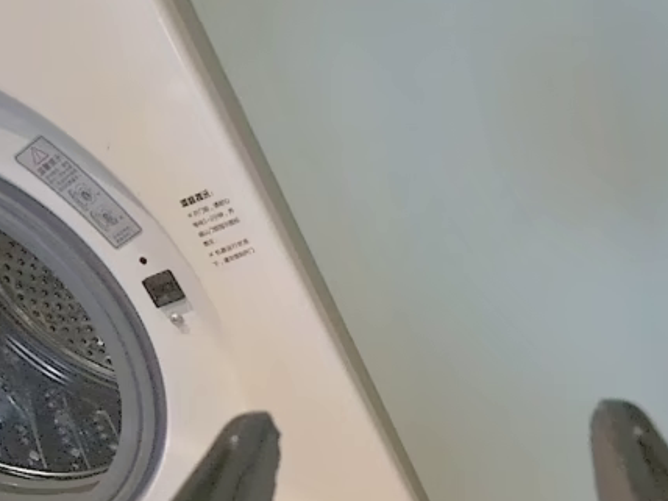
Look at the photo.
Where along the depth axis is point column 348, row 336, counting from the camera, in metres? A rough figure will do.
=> 0.50 metres
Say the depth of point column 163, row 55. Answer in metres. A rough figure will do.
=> 0.45 metres
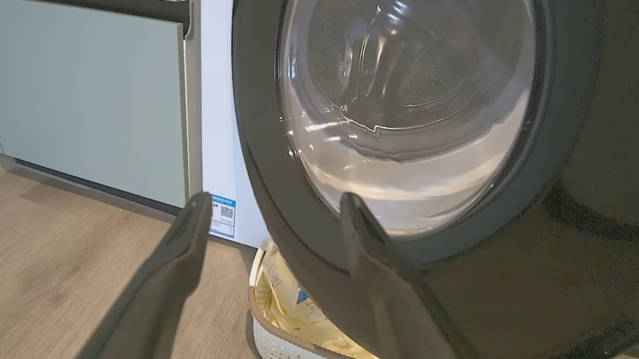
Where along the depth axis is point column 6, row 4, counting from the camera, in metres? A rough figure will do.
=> 0.49 metres
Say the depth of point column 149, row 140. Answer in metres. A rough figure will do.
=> 0.60 metres
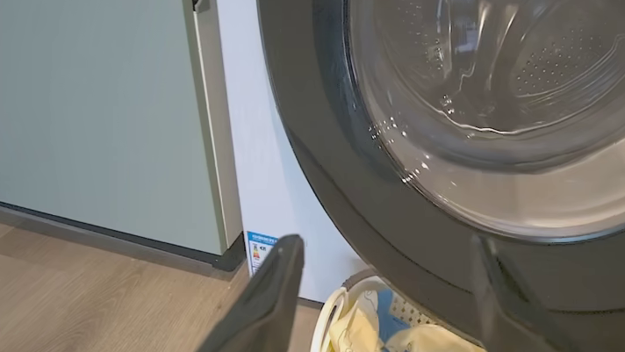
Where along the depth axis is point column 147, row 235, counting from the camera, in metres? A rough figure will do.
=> 0.73 metres
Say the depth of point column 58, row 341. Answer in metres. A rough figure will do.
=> 0.69 metres
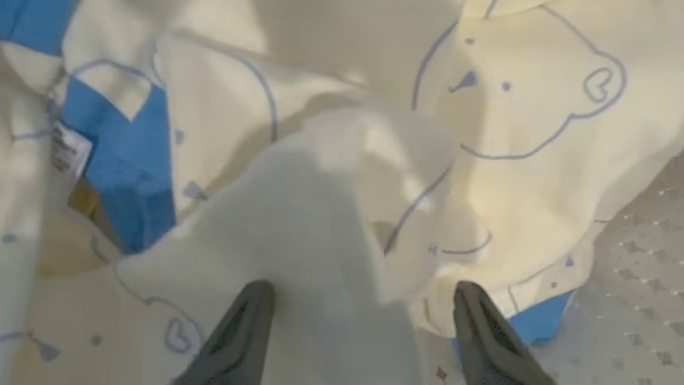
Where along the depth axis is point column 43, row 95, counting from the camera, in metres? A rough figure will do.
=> 0.15 metres
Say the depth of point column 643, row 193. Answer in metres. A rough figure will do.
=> 0.16 metres
